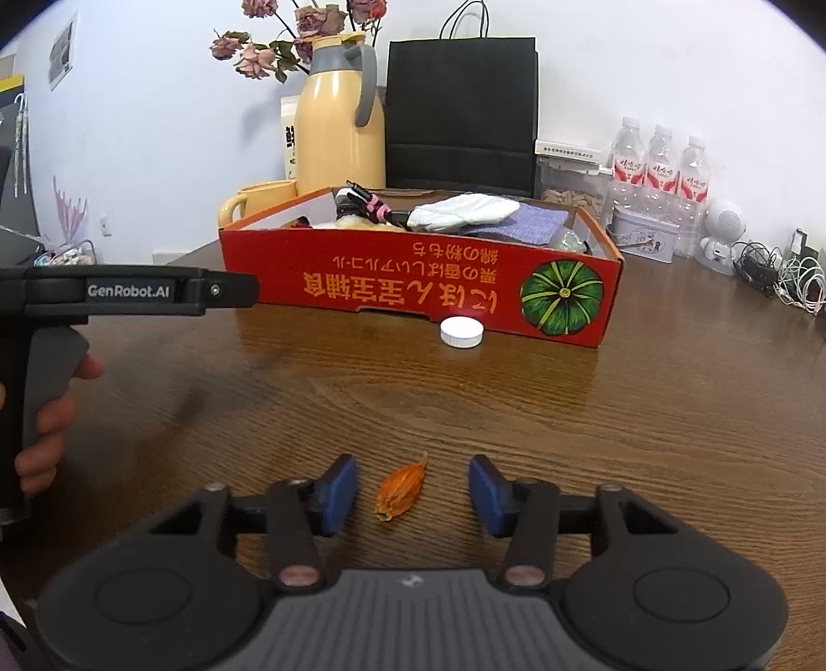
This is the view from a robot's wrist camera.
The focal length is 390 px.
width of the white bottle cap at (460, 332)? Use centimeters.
2.9 centimeters
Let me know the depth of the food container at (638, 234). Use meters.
0.485 meters
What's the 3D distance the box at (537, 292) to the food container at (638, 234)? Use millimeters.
378 millimeters
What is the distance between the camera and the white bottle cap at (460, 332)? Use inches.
10.4 inches
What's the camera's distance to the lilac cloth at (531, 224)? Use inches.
11.4 inches
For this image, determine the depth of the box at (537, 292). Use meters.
0.254 meters
